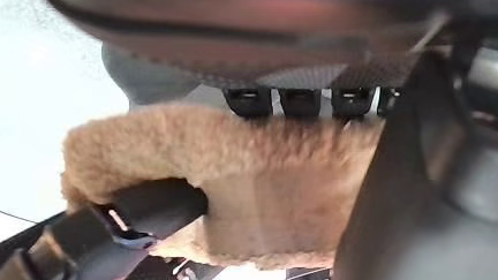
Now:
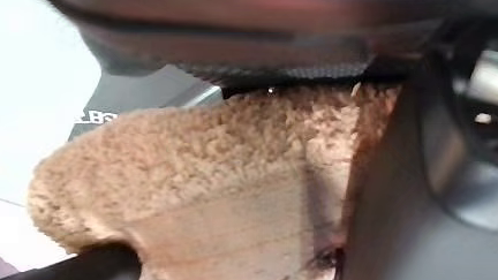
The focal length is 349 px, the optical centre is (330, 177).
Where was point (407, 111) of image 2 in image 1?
on the gripper
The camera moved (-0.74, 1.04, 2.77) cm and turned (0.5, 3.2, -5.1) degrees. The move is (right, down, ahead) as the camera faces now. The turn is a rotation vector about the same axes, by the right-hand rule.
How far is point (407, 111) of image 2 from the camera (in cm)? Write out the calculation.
Match in image 1: it moves with the camera, so can't triangulate
Depth ≈ 6.1 cm
